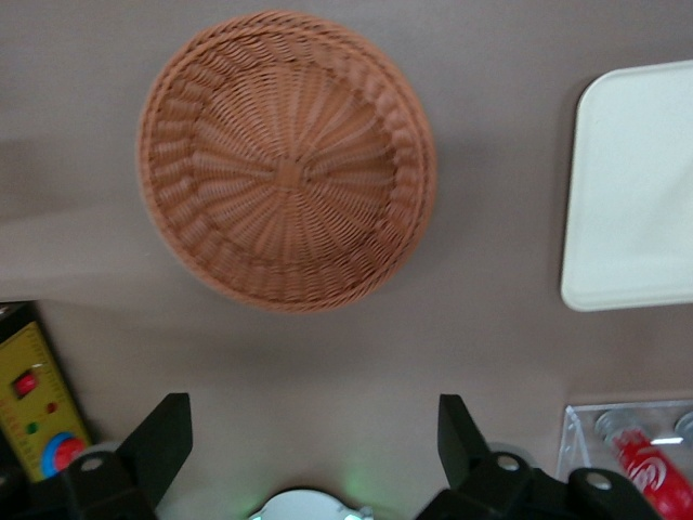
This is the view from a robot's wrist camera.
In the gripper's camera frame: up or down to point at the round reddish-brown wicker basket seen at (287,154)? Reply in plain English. In this camera frame, the fingers aim at the round reddish-brown wicker basket seen at (287,154) once they move up.
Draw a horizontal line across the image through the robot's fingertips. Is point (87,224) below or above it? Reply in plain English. In the image, point (87,224) is above the robot's fingertips.
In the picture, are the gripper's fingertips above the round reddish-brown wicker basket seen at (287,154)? No.
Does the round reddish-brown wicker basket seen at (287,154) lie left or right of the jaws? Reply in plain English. To line up with the round reddish-brown wicker basket seen at (287,154), the gripper must shift left.
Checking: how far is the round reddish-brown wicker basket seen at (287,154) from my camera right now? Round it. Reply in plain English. The round reddish-brown wicker basket seen at (287,154) is at a depth of 17 in.
